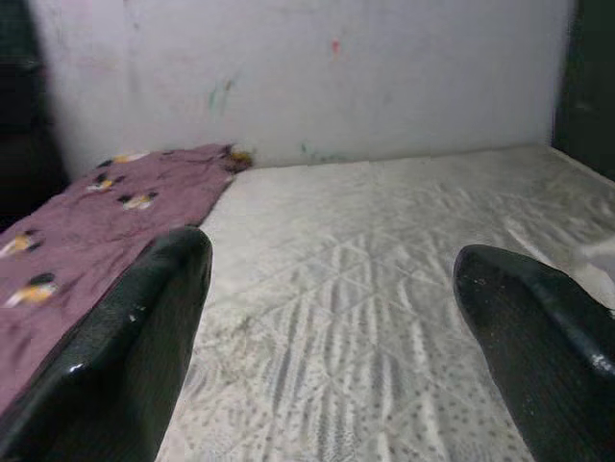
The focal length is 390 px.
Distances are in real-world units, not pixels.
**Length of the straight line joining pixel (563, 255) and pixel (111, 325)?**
Around 0.887 metres.

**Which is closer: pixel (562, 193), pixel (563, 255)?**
Pixel (563, 255) sits closer.

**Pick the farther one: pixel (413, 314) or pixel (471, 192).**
Pixel (471, 192) is more distant.

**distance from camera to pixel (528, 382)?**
Its depth is about 0.073 metres.

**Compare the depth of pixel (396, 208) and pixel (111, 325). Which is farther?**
Pixel (396, 208) is farther.

